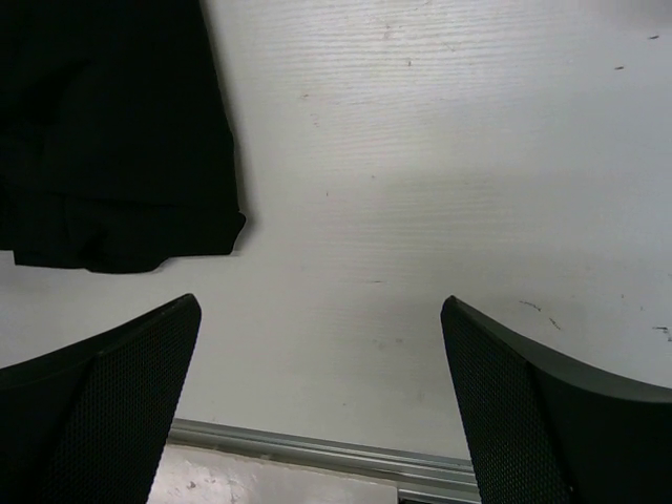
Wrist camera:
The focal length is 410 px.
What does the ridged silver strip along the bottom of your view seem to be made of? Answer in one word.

Metal

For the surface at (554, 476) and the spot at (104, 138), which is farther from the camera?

The spot at (104, 138)

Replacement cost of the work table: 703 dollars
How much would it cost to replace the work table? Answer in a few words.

703 dollars

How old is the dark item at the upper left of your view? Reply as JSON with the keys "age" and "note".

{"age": null, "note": "can't tell from the photo"}

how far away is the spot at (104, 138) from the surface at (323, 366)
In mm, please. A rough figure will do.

249 mm

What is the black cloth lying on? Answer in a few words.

A pale, scuffed flat surface

